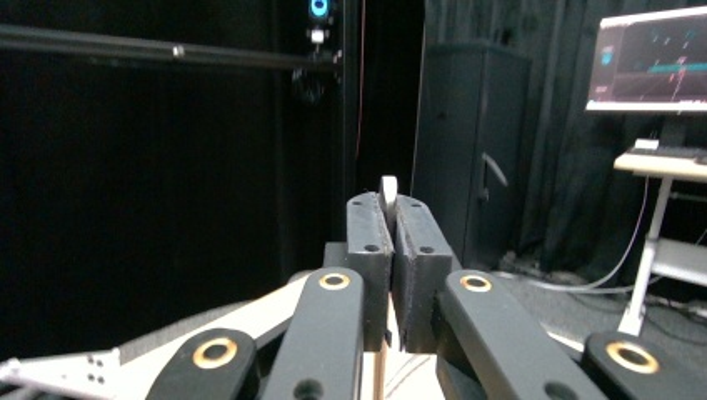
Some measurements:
The cutlery at [387, 194] vs the lit monitor at [647, 57]: is the first one farther from the camera? True or false? false
does the spot at pixel [484, 24] sit further than 5 ft away from the lens
True or false? true
Of the spot at pixel [307, 204] and the spot at pixel [202, 89], which is a longer way from the camera? The spot at pixel [307, 204].
Compute the depth of the spot at pixel [254, 274] in camera coordinates. A rough figure will do. 5 ft, roughly.
